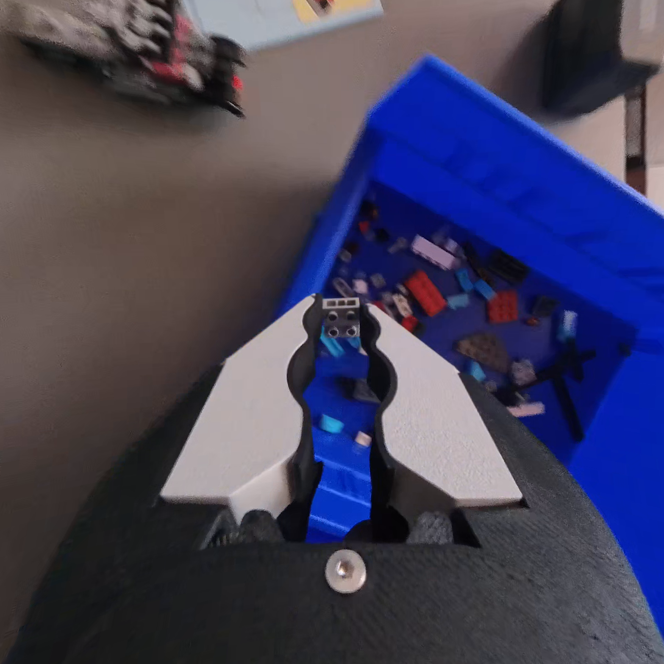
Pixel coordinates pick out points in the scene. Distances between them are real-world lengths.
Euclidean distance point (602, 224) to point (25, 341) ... 366 mm
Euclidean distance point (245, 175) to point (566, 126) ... 247 mm
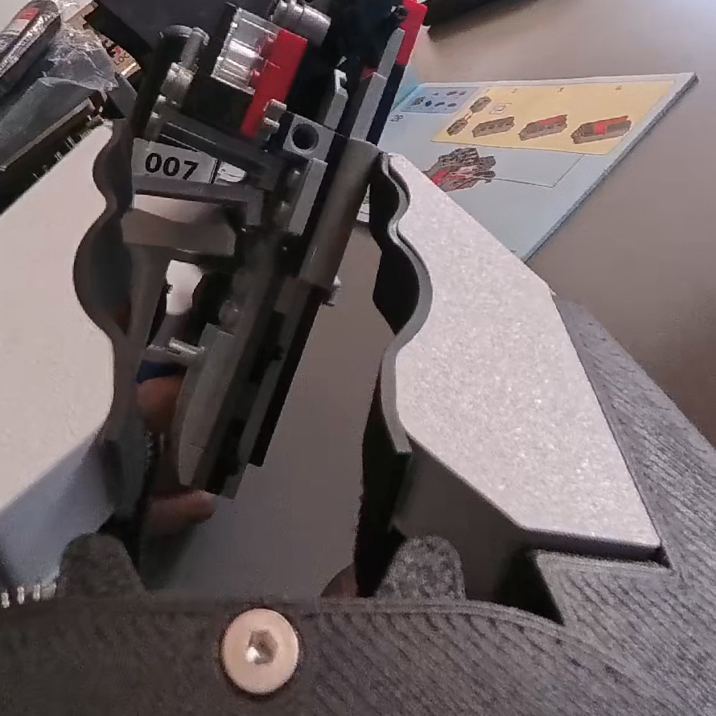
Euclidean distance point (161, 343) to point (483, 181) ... 207 mm
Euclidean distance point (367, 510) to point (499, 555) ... 156 mm
